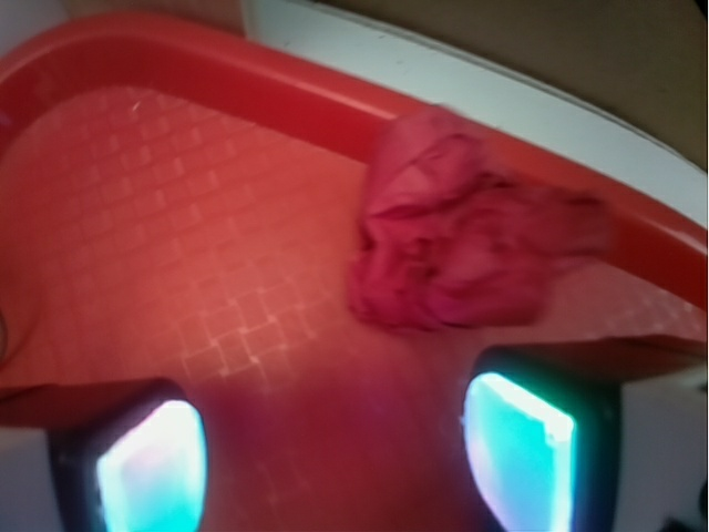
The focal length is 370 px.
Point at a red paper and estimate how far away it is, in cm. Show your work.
Location: (466, 244)
Edges: (363, 207), (603, 250)
Size in pixels = √((603 - 363)² + (250 - 207)²) = 244 px
Actual size ≈ 4.8 cm
Depth = focal length · actual size / size in pixels = 370 · 4.8 / 244 = 7.3 cm
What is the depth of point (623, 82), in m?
0.121
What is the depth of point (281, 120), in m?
0.111
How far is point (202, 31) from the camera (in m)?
0.105
